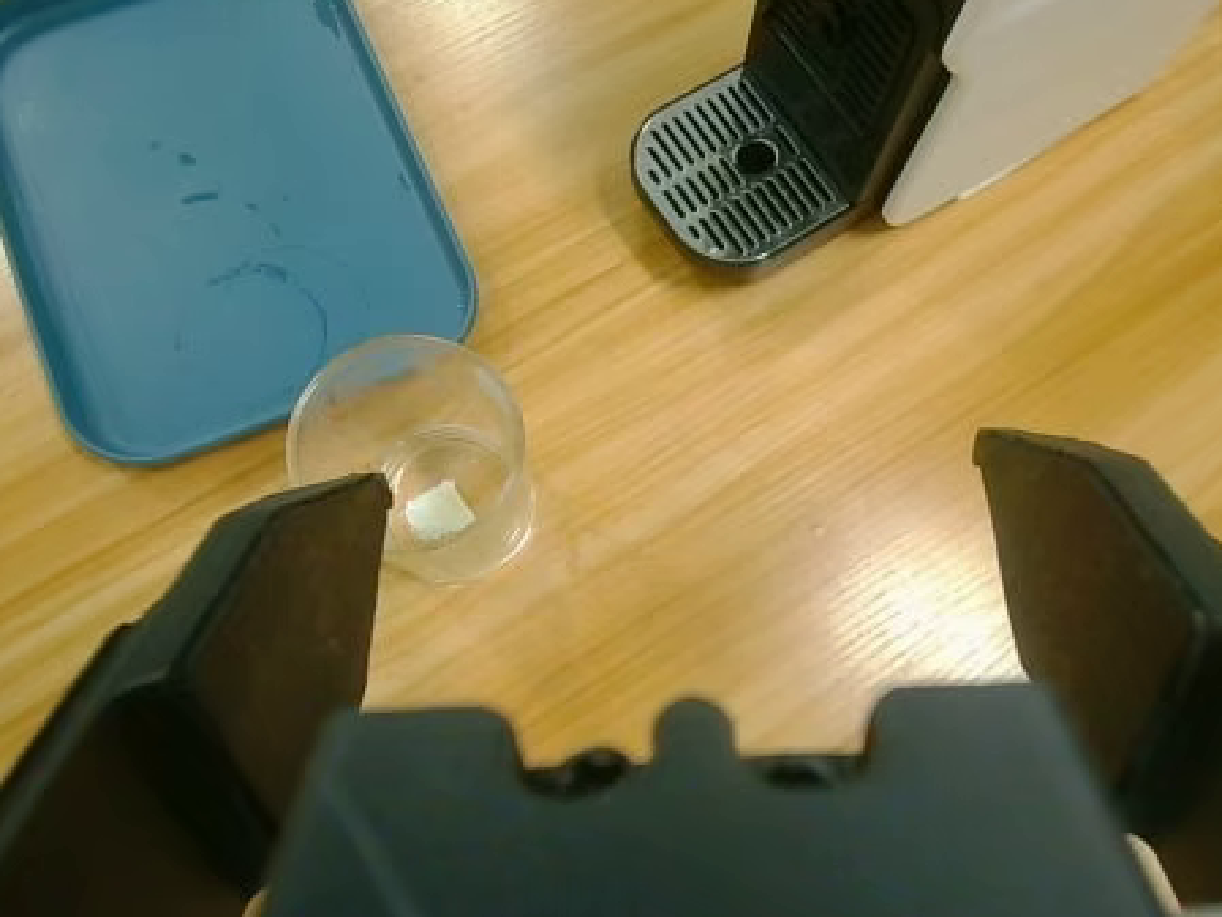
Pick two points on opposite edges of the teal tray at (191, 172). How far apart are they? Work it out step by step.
Actual span ≈ 17.4 cm
Opposite edges: (9, 256), (405, 117)
Span in the image = √((405 − 9)² + (256 − 117)²) = 420 px
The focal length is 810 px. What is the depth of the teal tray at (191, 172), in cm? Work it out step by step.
Depth = focal length × actual span ÷ span in the image = 810 × 17.4 ÷ 420 = 33.6 cm
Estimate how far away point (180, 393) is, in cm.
33.3
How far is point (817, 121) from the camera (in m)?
0.341
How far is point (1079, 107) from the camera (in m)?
0.375
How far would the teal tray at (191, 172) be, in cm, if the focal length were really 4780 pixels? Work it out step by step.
Depth = focal length × actual span ÷ span in the image = 4780 × 17.4 ÷ 420 = 198.0 cm
